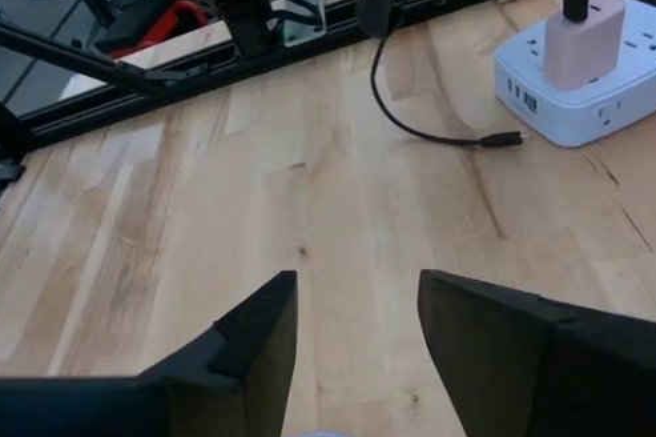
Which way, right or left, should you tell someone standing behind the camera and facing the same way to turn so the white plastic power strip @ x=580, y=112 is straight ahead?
Right
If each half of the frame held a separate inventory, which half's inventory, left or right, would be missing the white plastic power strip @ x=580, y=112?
Left
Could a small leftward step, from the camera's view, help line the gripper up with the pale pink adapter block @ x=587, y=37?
No
